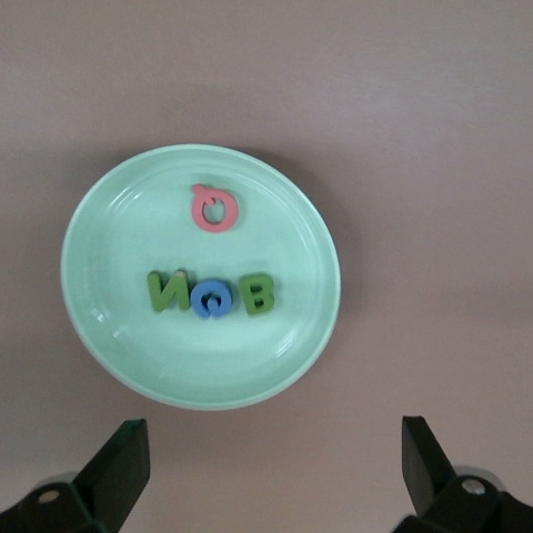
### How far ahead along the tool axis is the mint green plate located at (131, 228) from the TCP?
15.9 cm.

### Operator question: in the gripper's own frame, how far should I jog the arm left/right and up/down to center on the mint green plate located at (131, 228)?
Left 11.3 cm, up 7.1 cm.

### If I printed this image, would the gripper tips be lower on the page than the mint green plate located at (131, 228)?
Yes.

